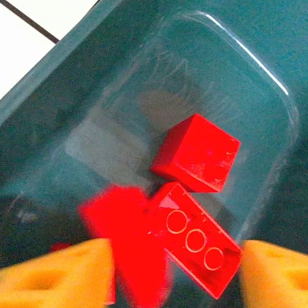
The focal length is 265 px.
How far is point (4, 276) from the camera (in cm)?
6.5
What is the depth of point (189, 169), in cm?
13.6
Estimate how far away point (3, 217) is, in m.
0.130
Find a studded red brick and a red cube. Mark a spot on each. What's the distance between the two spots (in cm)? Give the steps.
Studded red brick: at (193, 242), depth ≈ 15.0 cm
Red cube: at (196, 152), depth ≈ 13.8 cm
Gap across the image ≈ 5.1 cm
Depth gap = 15.0 − 13.8 = 1.2 cm
Total distance = √(gap across the image² + depth gap²) = √(5.1² + 1.2²) = 5.2 cm
